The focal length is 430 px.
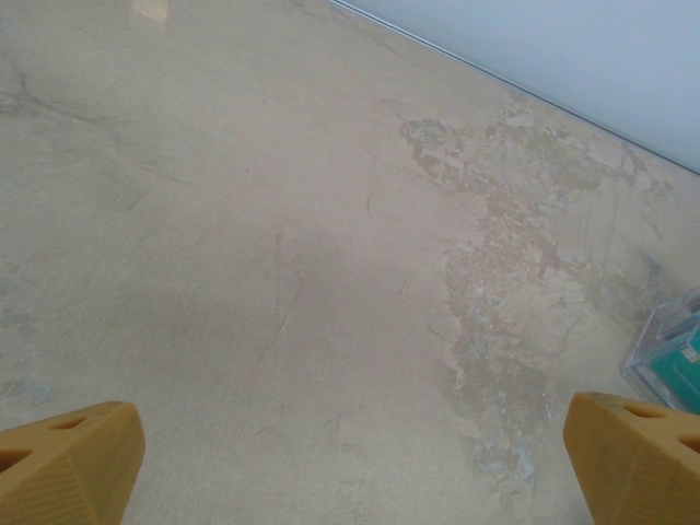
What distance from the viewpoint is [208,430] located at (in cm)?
19.8

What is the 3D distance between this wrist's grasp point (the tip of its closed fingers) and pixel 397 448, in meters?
0.15

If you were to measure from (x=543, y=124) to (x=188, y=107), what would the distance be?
1.241 feet

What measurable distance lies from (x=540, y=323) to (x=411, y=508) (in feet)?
0.56

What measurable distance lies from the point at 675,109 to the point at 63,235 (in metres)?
0.74

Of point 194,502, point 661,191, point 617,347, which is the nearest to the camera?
point 194,502

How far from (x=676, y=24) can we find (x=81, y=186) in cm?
64.7

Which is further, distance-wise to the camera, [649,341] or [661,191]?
[661,191]

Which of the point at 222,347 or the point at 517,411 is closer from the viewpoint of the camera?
the point at 222,347

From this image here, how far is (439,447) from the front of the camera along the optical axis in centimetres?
23.8

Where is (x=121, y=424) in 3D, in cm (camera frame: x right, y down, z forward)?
(-4.7, 3.4, 8.8)

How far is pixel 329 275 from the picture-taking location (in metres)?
0.27

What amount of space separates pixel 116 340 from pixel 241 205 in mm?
107

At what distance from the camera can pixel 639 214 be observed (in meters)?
0.46

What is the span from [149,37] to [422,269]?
0.846 ft

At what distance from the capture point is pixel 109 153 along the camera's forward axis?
24.8cm

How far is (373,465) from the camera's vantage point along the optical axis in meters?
0.22

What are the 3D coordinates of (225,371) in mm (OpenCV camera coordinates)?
(-60, 56, 214)

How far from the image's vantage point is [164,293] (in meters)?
0.22

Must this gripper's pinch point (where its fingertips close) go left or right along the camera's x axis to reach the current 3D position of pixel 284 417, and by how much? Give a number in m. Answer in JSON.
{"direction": "left", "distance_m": 0.031}

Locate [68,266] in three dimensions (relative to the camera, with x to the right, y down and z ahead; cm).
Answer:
(-13.7, 0.3, 20.9)

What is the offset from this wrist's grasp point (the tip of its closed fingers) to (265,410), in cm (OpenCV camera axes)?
(-4.1, 4.1, 11.8)

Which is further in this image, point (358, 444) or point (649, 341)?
point (649, 341)

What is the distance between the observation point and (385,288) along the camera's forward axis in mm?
278

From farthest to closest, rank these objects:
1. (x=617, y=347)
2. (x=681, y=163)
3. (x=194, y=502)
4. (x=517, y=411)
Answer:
(x=681, y=163), (x=617, y=347), (x=517, y=411), (x=194, y=502)

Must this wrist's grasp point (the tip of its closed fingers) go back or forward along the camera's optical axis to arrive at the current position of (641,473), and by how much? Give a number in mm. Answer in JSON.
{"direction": "back", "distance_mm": 24}

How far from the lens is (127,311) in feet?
0.69
